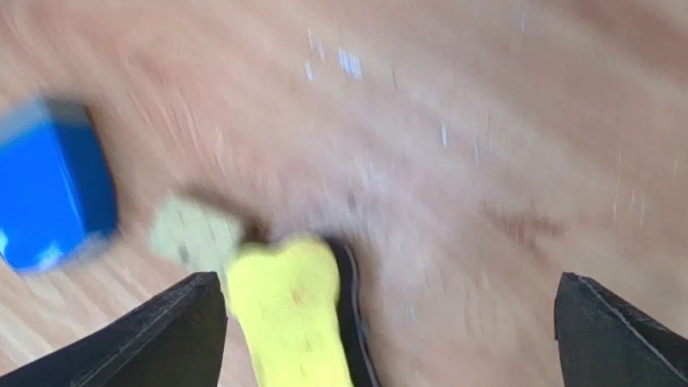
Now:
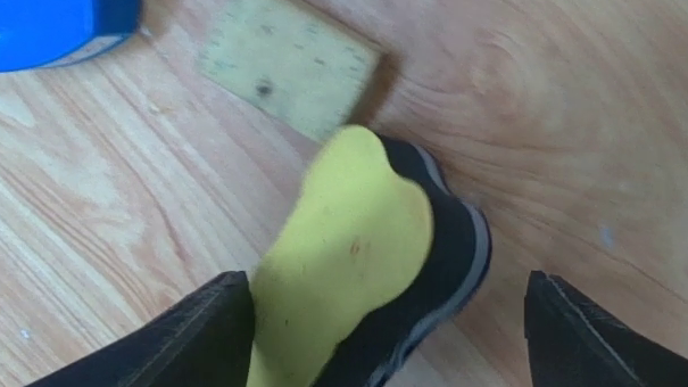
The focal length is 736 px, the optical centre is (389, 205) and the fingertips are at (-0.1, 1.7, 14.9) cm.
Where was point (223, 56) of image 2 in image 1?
[161, 238]
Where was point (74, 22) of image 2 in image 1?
[73, 232]
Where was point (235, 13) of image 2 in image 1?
[165, 210]
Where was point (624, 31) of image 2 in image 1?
[390, 180]
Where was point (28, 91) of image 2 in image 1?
[61, 284]
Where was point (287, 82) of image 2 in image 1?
[195, 246]
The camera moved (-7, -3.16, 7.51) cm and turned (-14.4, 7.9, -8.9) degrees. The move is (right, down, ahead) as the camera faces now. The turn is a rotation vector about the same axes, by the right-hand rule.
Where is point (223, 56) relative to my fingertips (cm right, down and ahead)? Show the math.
Same point in image 1: (161, 238)
Lens distortion: small
Without the rotation = (161, 238) rotated by (14.4, -7.9, 8.9) degrees = (48, 0)
Disparity in x = 48 − 223 = -175 px
Pixels from centre = 48 − 389 = -341 px
Depth = (focal length × move right − pixels from centre × move ahead) ÷ disparity = (736 × (-7) − (-341) × 7.51) ÷ (-175) = (-5152 − (-2560.91)) ÷ (-175) = -2591.09 ÷ (-175) = 14.8 cm
Right of the camera = (x − centre x) × depth ÷ focal length = (223 − 389) × 14.8 ÷ 736 = -3.3 cm
Down from the camera = (y − centre y) × depth ÷ focal length = (56 − 205) × 14.8 ÷ 736 = -3.0 cm
From the fingertips = (right, down, depth) − fingertips = (-3.3, -3.0, 14.8) − (-0.1, 1.7, 14.9) = (-3.2, -4.7, -0.1) cm
If I closed now, would that point be between the fingertips? no
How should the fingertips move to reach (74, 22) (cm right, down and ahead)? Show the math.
Same point in image 1: (73, 232)
Lens distortion: small
Without the rotation = (73, 232) rotated by (14.4, -7.9, 8.9) degrees = (-54, -24)
Disparity in x = -54 − 74 = -128 px
Pixels from centre = -54 − 389 = -443 px
Depth = (focal length × move right − pixels from centre × move ahead) ÷ disparity = (736 × (-7) − (-443) × 7.51) ÷ (-128) = (-5152 − (-3326.93)) ÷ (-128) = -1825.07 ÷ (-128) = 14.3 cm
Right of the camera = (x − centre x) × depth ÷ focal length = (74 − 389) × 14.3 ÷ 736 = -6.1 cm
Down from the camera = (y − centre y) × depth ÷ focal length = (22 − 205) × 14.3 ÷ 736 = -3.6 cm
From the fingertips = (right, down, depth) − fingertips = (-6.1, -3.6, 14.3) − (-0.1, 1.7, 14.9) = (-6.0, -5.3, -0.6) cm
If I closed now, would that point be between the fingertips? no
